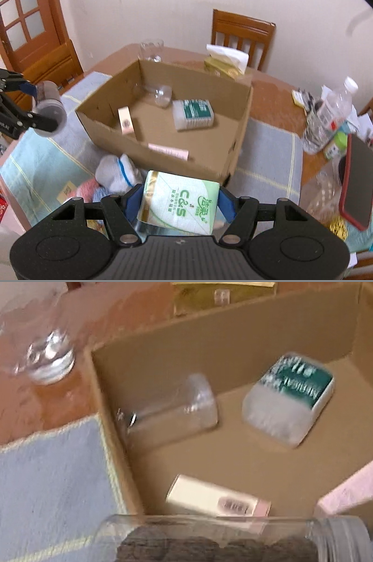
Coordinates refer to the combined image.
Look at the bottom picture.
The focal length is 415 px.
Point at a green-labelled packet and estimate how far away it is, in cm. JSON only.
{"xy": [292, 390], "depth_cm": 37.8}
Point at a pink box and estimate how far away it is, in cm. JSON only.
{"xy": [363, 484], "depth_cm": 33.3}
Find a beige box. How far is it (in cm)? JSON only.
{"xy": [218, 500], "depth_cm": 31.3}
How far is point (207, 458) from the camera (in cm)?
38.9
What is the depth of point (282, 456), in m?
0.388
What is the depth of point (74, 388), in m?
0.455
